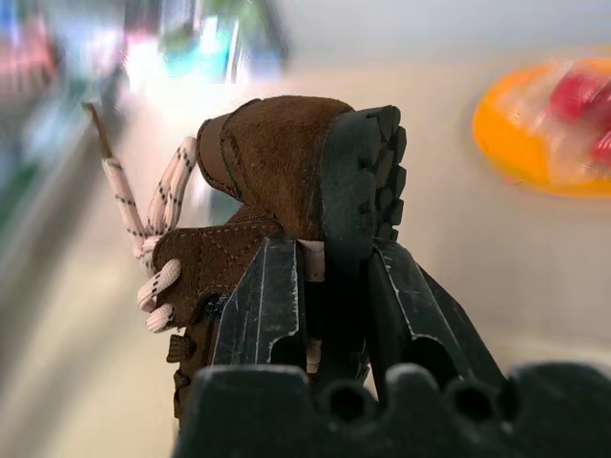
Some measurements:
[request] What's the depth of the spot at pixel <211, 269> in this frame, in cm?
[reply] 12.0 cm.
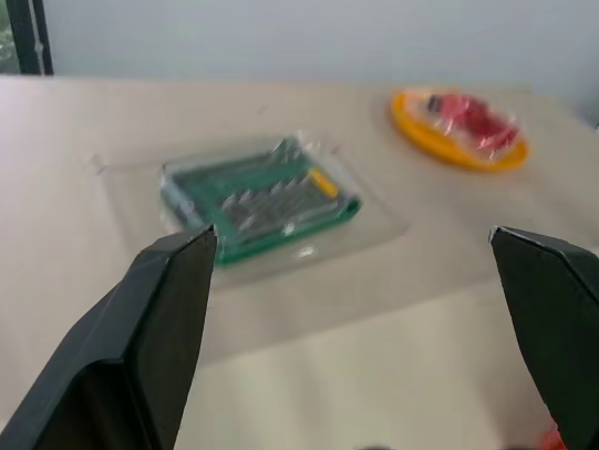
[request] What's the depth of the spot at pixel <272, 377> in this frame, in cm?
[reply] 27.5 cm.
